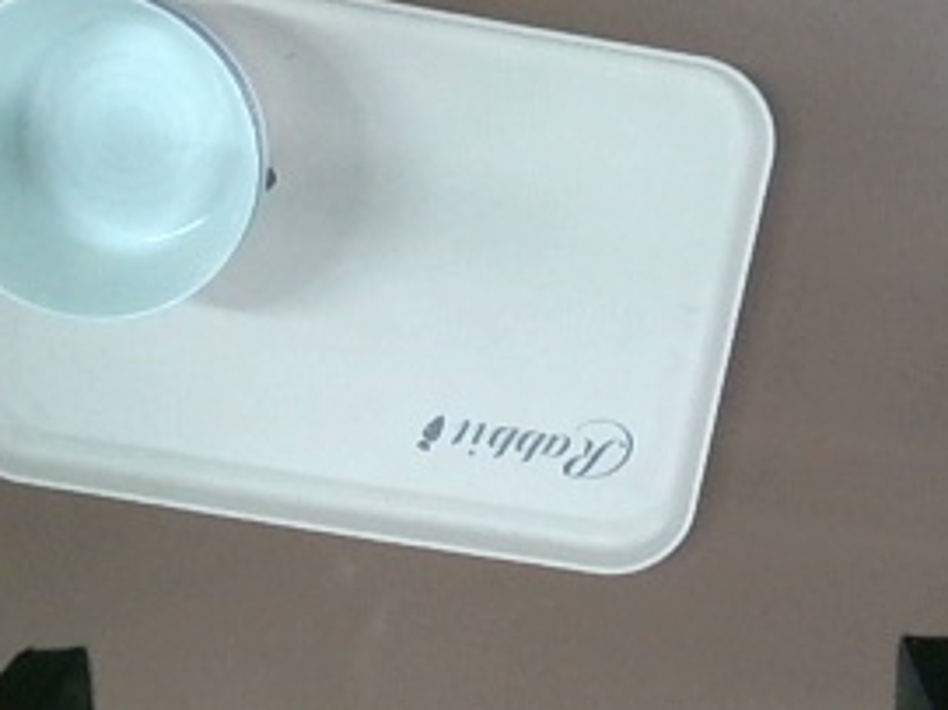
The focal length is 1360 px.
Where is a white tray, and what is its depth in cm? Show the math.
Location: (456, 348)
Endpoints: (294, 523), (388, 3)
Apparent size = sqrt((388 - 294)^2 + (523 - 3)^2) = 528 px
Real size ≈ 22.1 cm
Depth = focal length * real size / apparent size = 1360 * 22.1 / 528 = 56.9 cm
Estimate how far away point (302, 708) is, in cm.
58.7
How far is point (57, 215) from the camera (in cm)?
51.2
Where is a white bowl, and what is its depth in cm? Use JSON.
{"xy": [92, 138], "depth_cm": 51.1}
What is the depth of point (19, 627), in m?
0.576
